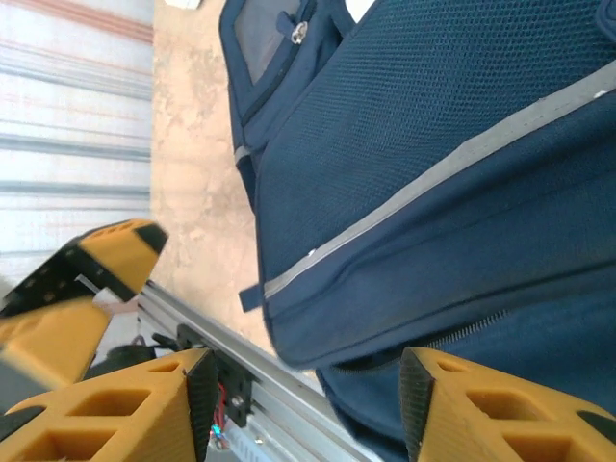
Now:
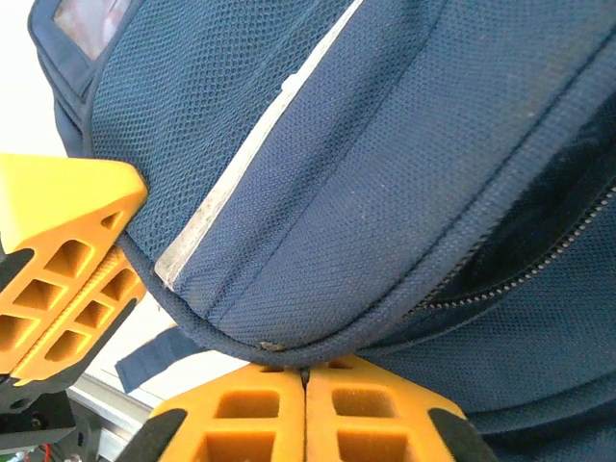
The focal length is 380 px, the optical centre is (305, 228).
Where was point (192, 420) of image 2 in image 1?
on the gripper
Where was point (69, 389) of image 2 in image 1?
[232, 351]
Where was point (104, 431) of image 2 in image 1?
[253, 383]
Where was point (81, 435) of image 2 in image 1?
[240, 384]
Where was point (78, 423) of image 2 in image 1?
[238, 374]
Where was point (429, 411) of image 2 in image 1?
on the gripper
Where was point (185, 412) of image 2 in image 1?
on the gripper
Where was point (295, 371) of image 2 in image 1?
on the gripper
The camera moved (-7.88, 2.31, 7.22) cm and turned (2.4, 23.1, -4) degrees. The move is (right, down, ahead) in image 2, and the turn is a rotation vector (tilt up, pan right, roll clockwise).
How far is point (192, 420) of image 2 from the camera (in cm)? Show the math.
Match in image 1: it moves with the camera, so can't triangulate
Depth ≈ 6.0 cm
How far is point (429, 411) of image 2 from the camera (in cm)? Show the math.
Match in image 1: it moves with the camera, so can't triangulate
Depth ≈ 6.2 cm
